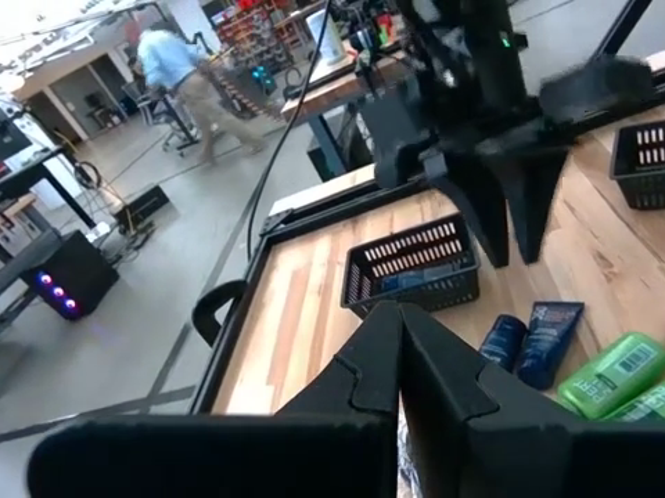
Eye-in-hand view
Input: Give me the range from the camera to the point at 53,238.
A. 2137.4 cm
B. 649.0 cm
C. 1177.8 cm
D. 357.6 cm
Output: D.
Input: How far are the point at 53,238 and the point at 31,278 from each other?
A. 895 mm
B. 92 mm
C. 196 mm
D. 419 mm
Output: D.
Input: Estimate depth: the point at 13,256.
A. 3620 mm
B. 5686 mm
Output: A.
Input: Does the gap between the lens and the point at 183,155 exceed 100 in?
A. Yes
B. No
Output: A.
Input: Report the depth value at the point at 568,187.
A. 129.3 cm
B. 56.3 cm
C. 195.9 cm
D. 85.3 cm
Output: B.
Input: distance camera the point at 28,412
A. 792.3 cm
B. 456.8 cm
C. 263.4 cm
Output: C.
